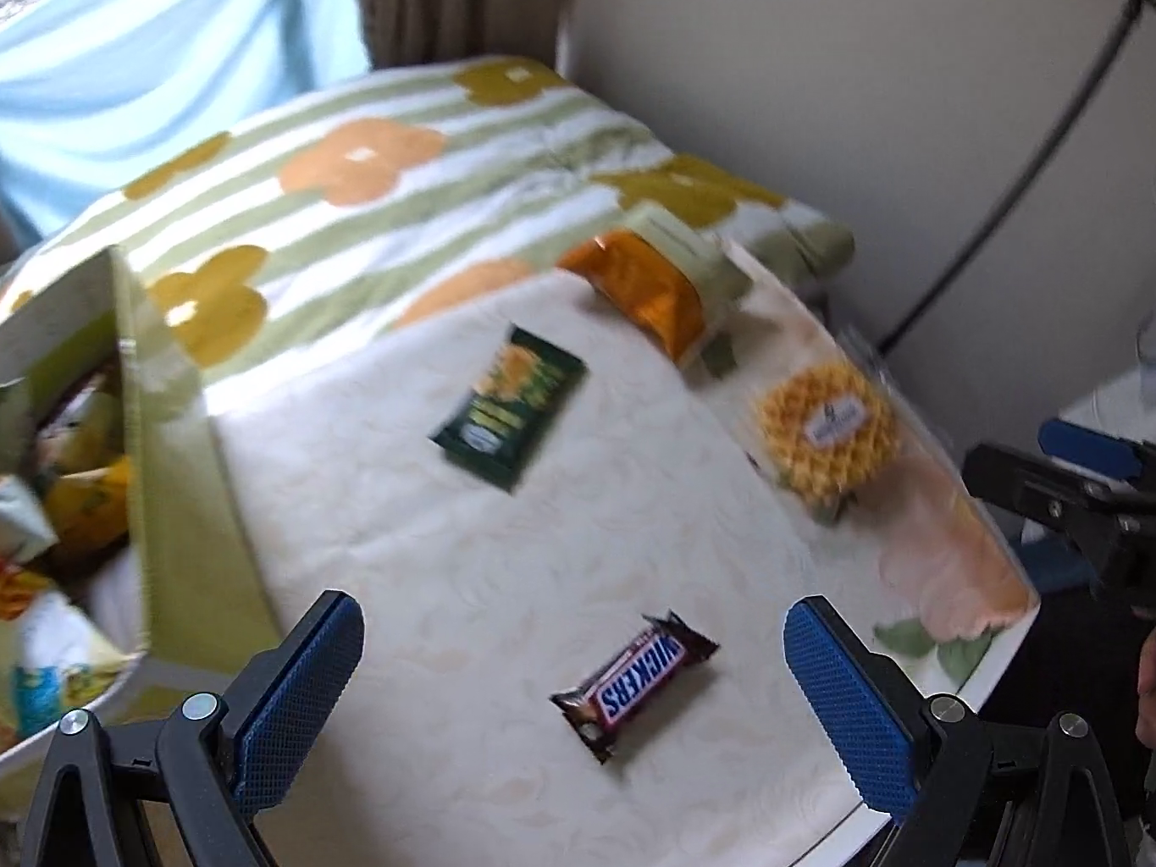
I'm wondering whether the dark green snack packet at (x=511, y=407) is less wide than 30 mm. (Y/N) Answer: N
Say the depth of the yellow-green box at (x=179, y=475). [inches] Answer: 8 in
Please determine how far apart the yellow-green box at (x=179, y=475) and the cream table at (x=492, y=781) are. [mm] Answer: 209 mm
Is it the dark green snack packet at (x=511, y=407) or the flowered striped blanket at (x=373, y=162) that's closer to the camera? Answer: The dark green snack packet
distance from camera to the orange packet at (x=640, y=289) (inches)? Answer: 13 in
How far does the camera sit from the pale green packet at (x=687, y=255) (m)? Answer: 0.32 m
